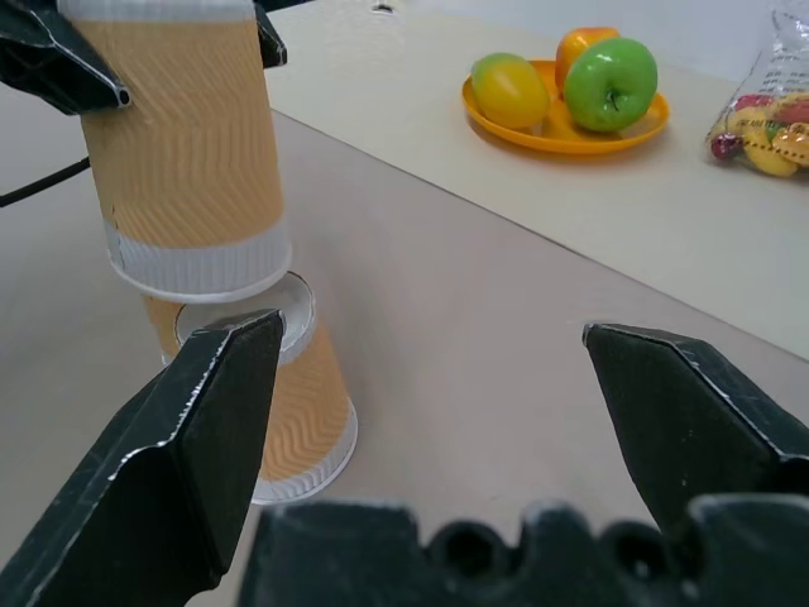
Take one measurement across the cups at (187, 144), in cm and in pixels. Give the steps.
Actual span ≈ 5.5 cm
Edges: (91, 159), (272, 131)
Span in pixels = sqrt((272 - 91)^2 + (159 - 131)^2) = 183 px
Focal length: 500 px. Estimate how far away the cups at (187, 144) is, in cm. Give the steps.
Distance = focal length * actual span / span in pixels = 500 * 5.5 / 183 = 15.0 cm
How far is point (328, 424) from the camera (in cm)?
20.9
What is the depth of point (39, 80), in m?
0.130
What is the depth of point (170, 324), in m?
0.185
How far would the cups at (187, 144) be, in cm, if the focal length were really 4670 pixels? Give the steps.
Distance = focal length * actual span / span in pixels = 4670 * 5.5 / 183 = 140.4 cm
